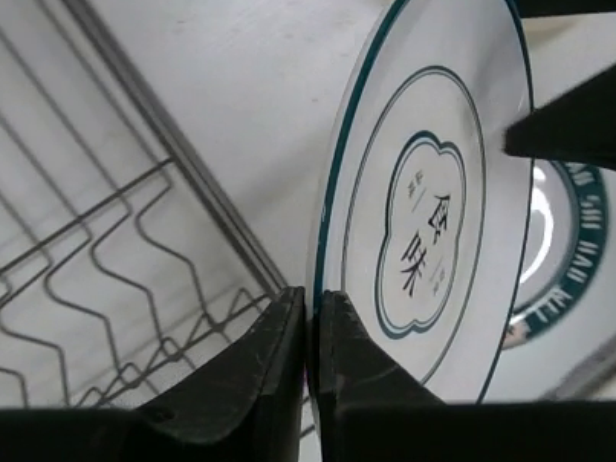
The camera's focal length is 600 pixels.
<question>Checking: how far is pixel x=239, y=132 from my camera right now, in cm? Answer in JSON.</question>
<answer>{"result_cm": 40.4}</answer>
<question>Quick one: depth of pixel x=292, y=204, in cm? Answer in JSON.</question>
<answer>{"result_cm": 41.9}</answer>
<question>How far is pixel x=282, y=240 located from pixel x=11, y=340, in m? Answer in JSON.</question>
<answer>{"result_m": 0.195}</answer>
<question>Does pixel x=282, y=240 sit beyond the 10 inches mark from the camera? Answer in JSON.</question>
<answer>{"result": true}</answer>
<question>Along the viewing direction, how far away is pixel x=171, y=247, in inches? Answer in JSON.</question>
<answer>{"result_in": 16.3}</answer>
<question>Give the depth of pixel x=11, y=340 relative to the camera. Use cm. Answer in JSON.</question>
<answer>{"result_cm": 41.0}</answer>
